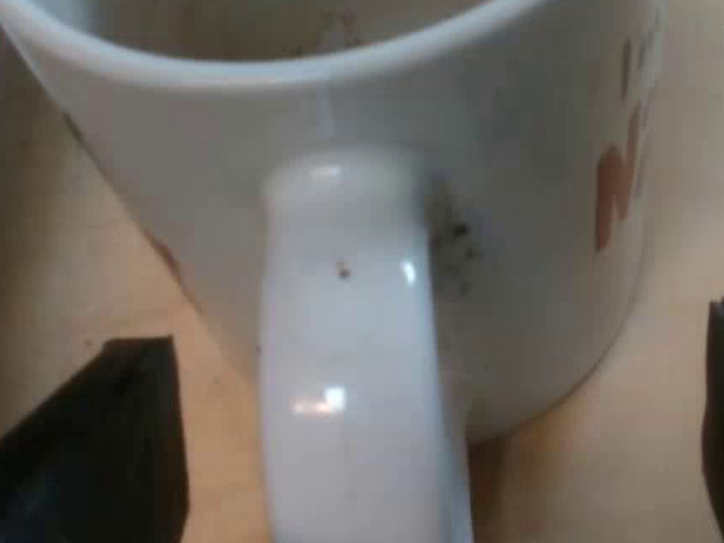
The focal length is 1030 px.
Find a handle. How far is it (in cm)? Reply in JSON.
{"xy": [361, 420], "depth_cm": 9.2}
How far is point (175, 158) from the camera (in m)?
0.113
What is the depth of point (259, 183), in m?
0.111
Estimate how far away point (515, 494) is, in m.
0.164
